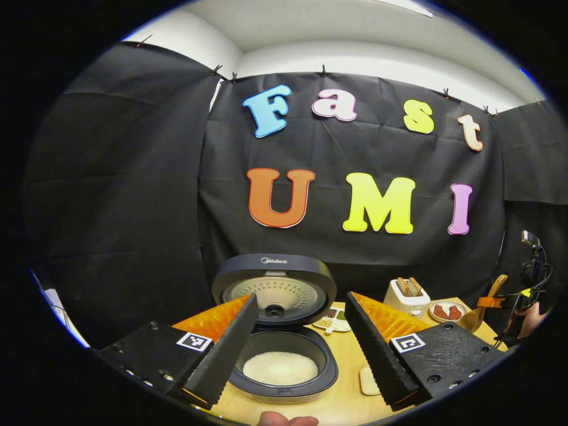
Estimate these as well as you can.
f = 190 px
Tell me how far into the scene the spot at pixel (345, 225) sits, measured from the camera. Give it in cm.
Approx. 79.1 cm
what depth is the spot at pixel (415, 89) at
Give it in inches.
Approx. 25.3 in
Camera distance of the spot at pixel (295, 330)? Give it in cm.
Approx. 36.3 cm
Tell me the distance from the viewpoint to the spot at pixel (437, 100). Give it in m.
Approx. 0.618 m
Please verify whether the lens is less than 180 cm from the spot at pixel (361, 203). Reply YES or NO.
YES
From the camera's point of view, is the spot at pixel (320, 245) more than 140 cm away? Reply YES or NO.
NO
